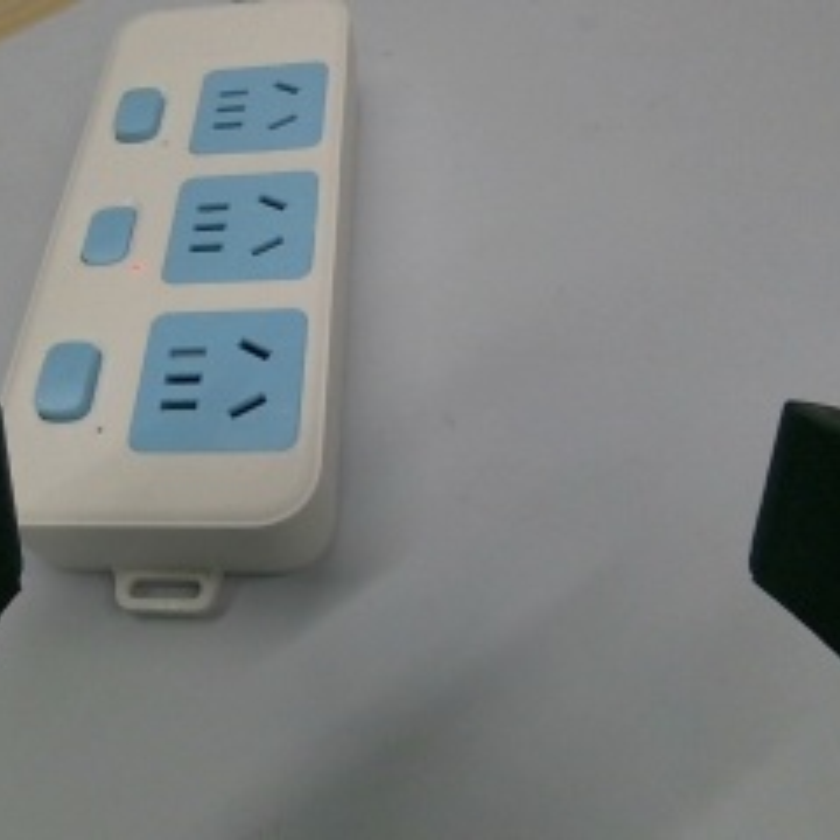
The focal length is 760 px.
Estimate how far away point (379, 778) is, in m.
0.140
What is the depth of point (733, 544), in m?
0.153
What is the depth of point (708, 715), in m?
0.138
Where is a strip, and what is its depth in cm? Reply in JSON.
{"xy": [190, 306], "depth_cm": 16.6}
